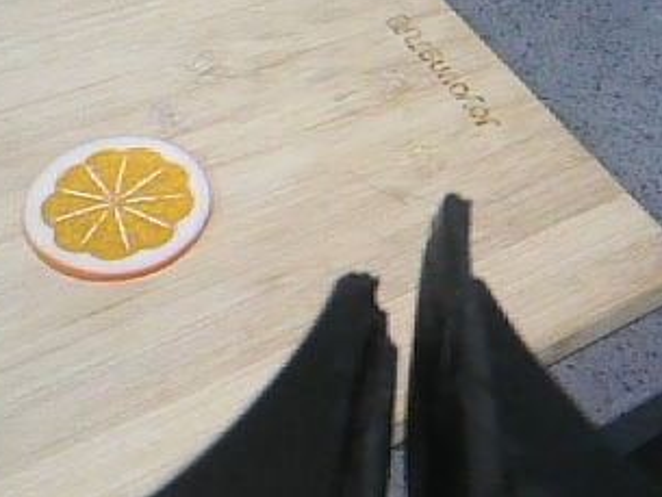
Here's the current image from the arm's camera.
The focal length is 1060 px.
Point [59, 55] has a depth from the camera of 39.6 centimeters.
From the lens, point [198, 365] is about 31.8 centimeters away.
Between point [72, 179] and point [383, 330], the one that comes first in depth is point [383, 330].
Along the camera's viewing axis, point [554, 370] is 33.3 centimeters out.
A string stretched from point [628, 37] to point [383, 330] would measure 36.1 centimeters.
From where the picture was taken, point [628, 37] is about 43.5 centimeters away.
